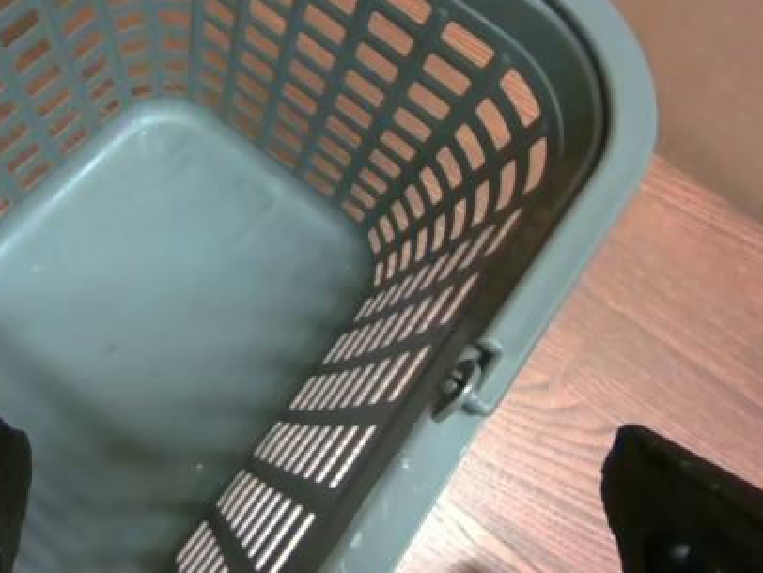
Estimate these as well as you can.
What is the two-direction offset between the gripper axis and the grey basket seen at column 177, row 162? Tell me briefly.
You'd move 10.1 cm to the left and 8.2 cm down.
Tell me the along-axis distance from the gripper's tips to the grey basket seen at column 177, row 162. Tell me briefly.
Around 37.1 cm forward.
